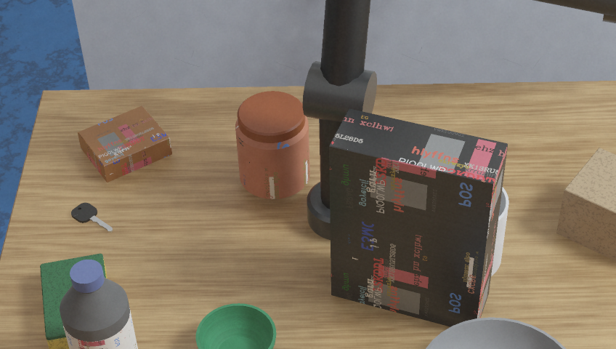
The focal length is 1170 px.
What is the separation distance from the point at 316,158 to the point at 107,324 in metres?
0.409

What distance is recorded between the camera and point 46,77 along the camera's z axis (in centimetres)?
250.1

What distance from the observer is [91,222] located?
4.425 feet

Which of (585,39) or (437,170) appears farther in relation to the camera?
(585,39)

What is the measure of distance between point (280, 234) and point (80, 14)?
0.629 metres

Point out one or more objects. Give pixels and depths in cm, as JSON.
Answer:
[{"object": "jar", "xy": [272, 145], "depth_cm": 130.7}, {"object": "box", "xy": [125, 143], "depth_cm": 140.3}]

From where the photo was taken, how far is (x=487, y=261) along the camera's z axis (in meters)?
1.173

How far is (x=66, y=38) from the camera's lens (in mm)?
2598

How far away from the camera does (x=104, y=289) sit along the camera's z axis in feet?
3.594

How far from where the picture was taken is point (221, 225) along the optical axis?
1.340m

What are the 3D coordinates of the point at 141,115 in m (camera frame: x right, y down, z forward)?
(-0.205, -0.072, 1.439)

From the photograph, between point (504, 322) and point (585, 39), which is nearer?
point (504, 322)

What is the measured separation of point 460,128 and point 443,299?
12.42 inches

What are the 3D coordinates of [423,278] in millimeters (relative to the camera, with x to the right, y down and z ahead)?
(117, 106, 1189)

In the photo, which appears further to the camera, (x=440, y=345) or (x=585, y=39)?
(x=585, y=39)

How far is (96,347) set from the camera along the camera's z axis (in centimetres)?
111.2

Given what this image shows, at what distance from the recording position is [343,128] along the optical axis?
112.7 cm

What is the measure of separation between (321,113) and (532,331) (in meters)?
0.305
